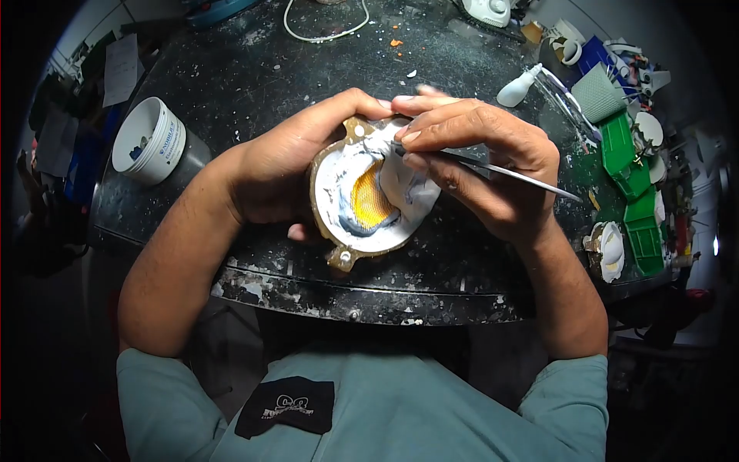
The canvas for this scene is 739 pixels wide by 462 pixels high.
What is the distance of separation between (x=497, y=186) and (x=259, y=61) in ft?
1.03

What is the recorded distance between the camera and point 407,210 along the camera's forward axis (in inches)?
7.08

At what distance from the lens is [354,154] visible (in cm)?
15.2

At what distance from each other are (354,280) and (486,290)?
0.14 meters

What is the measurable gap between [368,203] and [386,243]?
3.2cm

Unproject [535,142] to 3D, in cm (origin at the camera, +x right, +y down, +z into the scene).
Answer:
(8.9, -4.5, 10.3)

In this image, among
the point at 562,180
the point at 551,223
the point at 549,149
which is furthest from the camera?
the point at 562,180

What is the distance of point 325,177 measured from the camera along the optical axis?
13.8 cm

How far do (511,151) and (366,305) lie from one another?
172 mm

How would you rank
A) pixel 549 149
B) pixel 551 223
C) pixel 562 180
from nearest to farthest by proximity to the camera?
pixel 549 149
pixel 551 223
pixel 562 180

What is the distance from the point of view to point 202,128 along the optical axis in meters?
0.21

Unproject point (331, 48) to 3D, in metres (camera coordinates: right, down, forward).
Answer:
(-0.055, -0.231, 0.247)

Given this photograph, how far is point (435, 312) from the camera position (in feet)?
0.70

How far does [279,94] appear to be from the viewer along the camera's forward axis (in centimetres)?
22.9

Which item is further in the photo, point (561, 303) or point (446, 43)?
point (446, 43)

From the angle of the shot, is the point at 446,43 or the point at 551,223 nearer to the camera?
the point at 551,223

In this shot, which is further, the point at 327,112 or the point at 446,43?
the point at 446,43

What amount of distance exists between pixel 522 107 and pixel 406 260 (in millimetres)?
284

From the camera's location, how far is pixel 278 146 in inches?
4.86

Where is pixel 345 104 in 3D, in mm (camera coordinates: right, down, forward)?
(-17, -72, 132)

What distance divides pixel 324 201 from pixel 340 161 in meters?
0.03

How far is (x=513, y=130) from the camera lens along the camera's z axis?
0.10 m

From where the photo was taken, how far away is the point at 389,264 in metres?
0.21
